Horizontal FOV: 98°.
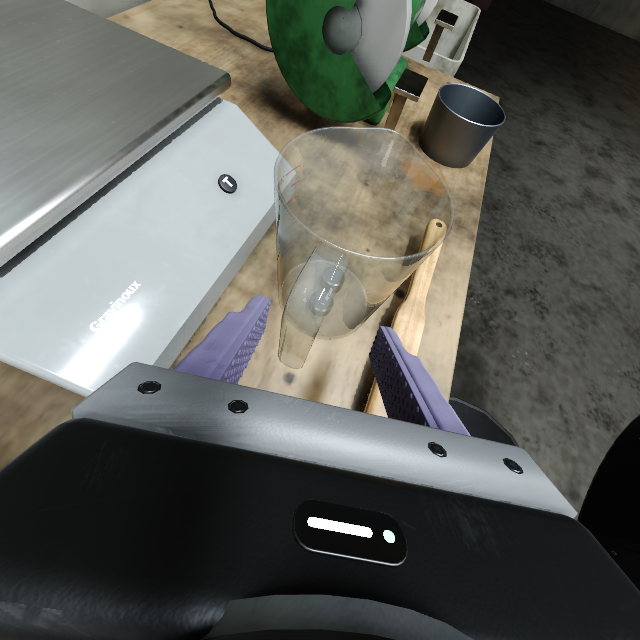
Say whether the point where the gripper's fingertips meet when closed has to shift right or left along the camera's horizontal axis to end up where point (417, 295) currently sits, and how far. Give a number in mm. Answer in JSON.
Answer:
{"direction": "right", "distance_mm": 99}

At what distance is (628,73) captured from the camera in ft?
12.658

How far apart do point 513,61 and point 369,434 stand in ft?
16.262

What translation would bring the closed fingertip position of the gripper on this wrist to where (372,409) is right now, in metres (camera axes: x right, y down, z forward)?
(0.042, 0.068, 0.041)

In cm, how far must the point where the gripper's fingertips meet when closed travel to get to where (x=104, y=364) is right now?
15.0

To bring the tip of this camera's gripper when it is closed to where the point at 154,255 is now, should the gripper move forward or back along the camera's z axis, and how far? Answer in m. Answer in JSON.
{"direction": "forward", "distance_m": 0.034}

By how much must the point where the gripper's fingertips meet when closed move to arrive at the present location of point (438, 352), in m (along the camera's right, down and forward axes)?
(0.128, 0.030, 0.117)

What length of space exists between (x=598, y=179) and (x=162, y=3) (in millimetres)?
3335

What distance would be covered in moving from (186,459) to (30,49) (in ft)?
1.276

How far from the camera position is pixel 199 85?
0.259m

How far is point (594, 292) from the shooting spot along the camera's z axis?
68.84 inches

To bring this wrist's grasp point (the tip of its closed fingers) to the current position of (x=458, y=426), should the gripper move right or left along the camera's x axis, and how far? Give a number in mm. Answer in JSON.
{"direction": "right", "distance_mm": 49}

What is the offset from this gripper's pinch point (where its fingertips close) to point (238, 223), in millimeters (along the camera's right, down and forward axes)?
(-80, -99, 84)

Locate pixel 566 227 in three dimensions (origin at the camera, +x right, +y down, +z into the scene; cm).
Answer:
(177.3, -66.5, 199.9)

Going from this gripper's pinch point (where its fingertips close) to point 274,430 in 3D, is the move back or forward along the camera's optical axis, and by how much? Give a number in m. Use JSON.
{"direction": "back", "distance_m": 0.124}

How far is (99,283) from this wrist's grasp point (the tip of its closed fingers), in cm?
15.9

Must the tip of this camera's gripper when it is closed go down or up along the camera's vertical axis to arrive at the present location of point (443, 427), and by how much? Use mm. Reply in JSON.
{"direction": "down", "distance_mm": 32}

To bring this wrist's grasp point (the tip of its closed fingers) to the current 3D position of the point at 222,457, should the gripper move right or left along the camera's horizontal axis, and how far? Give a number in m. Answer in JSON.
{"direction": "left", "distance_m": 0.019}

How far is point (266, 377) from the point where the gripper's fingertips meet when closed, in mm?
100

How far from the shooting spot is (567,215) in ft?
6.783
